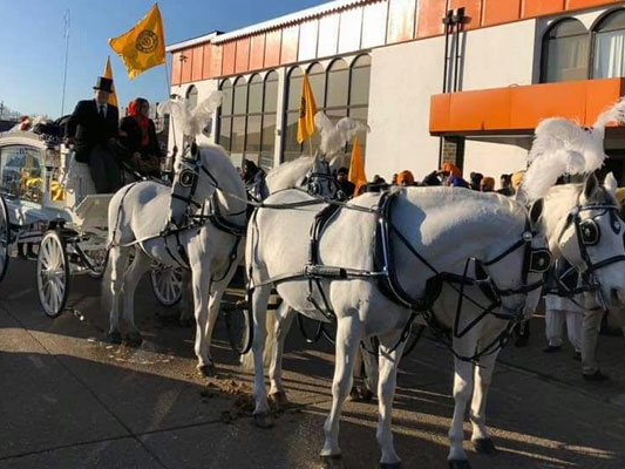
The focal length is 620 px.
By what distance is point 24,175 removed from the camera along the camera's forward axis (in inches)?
359

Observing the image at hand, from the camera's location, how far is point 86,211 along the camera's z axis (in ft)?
24.8

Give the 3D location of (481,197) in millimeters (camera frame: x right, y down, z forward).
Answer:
(1010, -221, 3725)

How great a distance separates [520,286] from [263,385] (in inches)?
87.4

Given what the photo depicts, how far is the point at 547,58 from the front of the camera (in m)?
13.9

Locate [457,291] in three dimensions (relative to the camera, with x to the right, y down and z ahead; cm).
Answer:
(88, 35, 377)

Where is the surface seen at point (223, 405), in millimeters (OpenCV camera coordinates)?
(-735, 1405, 5052)

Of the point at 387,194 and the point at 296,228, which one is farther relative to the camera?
the point at 296,228

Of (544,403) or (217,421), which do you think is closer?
(217,421)

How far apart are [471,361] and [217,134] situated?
21.6 m

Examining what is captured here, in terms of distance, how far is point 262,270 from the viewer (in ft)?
15.9

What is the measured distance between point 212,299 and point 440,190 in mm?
2944

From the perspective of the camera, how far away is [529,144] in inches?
546

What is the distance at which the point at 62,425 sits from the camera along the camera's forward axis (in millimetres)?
4438

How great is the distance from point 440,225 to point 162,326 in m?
4.93

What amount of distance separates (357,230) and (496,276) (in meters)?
0.87

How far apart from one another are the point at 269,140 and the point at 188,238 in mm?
15964

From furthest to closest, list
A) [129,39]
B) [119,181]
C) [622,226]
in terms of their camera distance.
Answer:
[129,39], [119,181], [622,226]

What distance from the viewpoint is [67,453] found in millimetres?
4003

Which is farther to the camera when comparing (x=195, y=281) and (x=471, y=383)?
(x=195, y=281)

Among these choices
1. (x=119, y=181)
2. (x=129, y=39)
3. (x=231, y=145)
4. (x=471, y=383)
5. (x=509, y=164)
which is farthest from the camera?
(x=231, y=145)

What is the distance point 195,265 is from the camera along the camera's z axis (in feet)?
19.2

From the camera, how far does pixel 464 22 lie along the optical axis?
48.9ft
